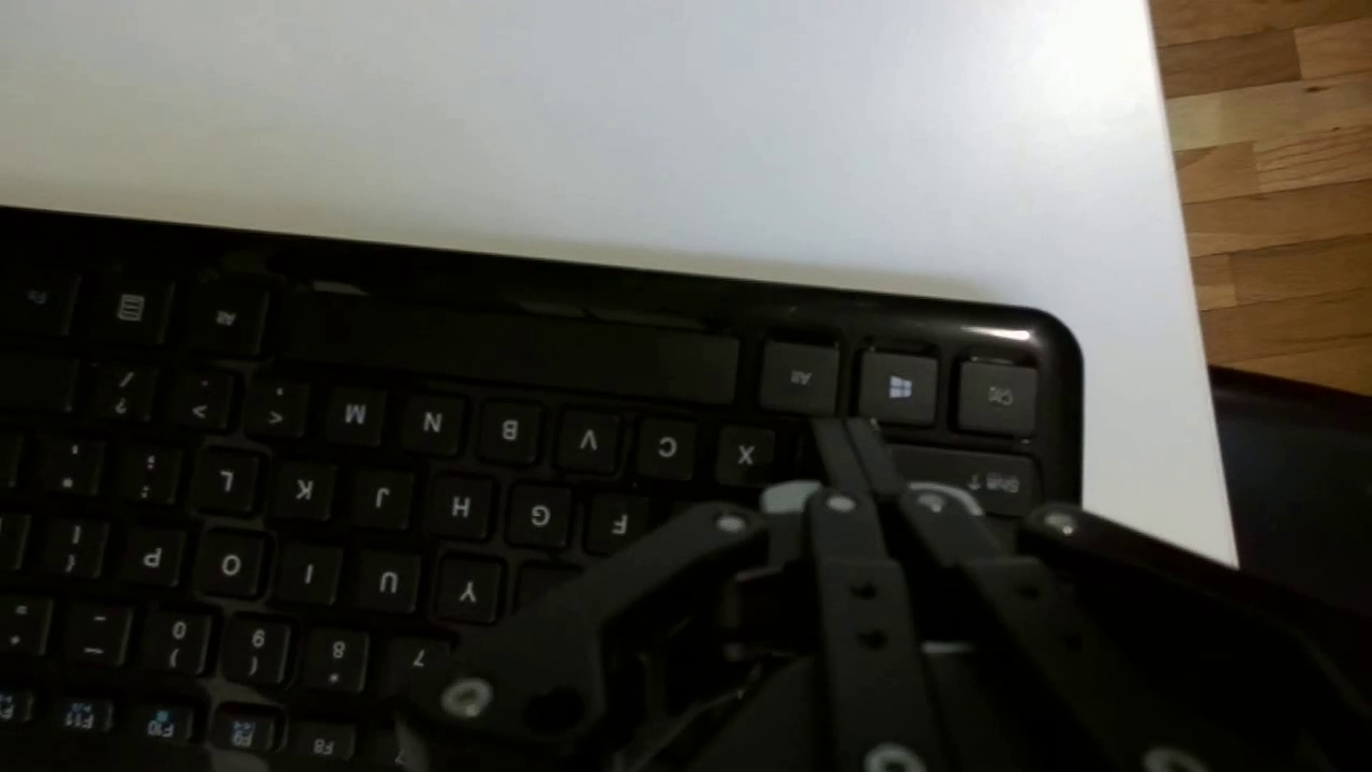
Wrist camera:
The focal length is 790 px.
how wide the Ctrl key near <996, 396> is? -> 0.7 inches
